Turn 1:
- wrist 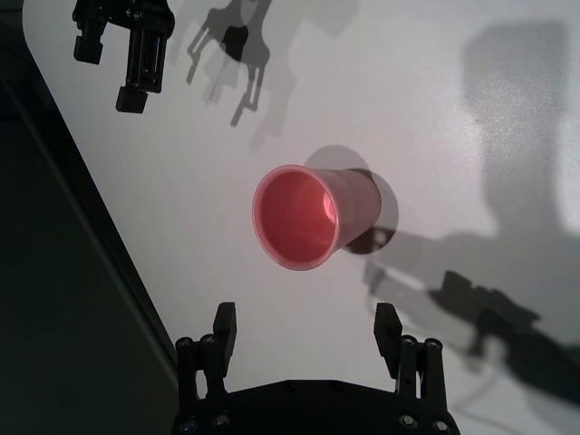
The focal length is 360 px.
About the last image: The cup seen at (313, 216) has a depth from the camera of 291 mm.
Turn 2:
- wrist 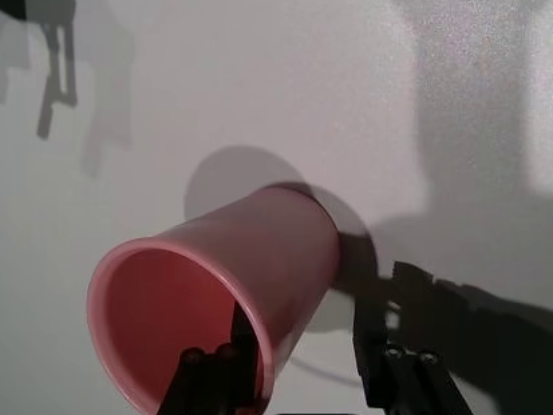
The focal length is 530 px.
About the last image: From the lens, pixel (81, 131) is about 268 mm away.
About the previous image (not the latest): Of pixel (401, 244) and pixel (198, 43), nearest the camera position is pixel (401, 244).
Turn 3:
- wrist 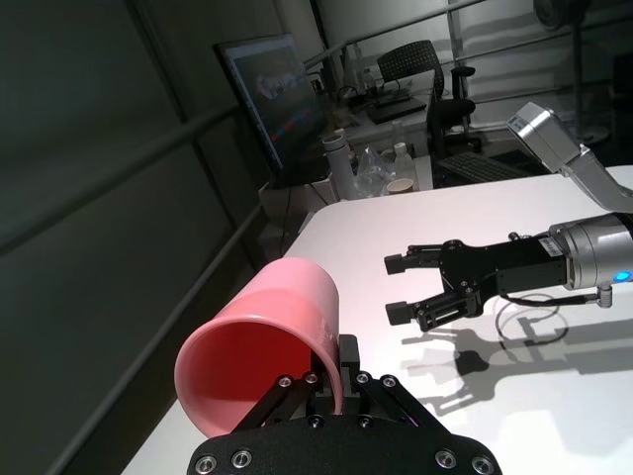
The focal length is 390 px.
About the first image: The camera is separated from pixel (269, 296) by 364 mm.
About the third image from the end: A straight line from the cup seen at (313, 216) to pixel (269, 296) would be 117 mm long.
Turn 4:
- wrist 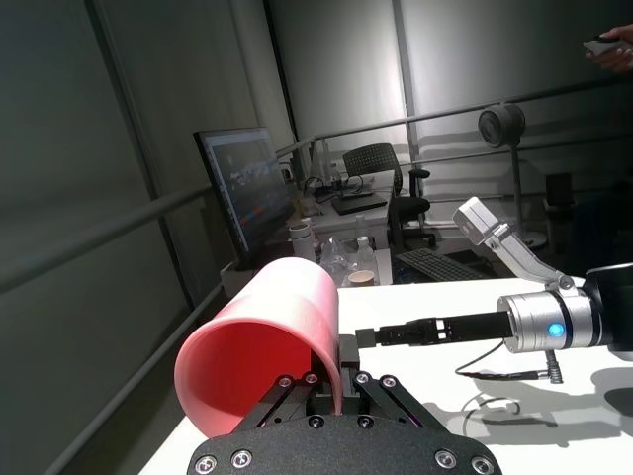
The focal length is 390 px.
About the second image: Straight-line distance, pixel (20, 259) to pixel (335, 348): 205 mm.
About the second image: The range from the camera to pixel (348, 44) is 193 mm.
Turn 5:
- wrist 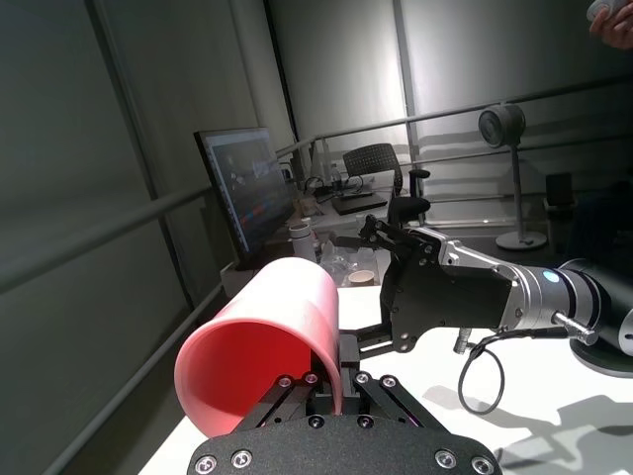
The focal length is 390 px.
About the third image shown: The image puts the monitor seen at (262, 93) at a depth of 1086 mm.
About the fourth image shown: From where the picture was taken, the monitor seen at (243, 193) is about 1176 mm away.
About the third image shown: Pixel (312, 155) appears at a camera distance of 1455 mm.
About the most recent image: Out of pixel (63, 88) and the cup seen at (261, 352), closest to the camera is the cup seen at (261, 352).
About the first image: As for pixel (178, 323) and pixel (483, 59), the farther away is pixel (178, 323).
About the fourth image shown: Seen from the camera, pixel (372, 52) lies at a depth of 2992 mm.
